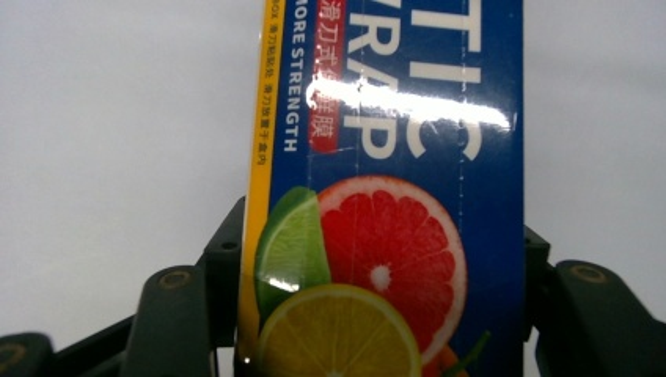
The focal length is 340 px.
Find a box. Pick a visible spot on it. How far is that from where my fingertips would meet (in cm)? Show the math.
Where the fingertips would meet: pixel (359, 208), depth: about 11.2 cm
Box: pixel (382, 280), depth: about 6.7 cm
Forward = object depth - fingertip depth = 6.7 - 11.2 = -4.5 cm
Right of the fingertips: about 0.1 cm
Down from the fingertips: about 1.1 cm
Distance = sqrt(forward^2 + right^2 + down^2) = sqrt((-4.5)^2 + 0.1^2 + 1.1^2) = 4.6 cm
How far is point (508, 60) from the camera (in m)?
0.07
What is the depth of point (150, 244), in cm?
13.6
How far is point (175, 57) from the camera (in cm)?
14.5
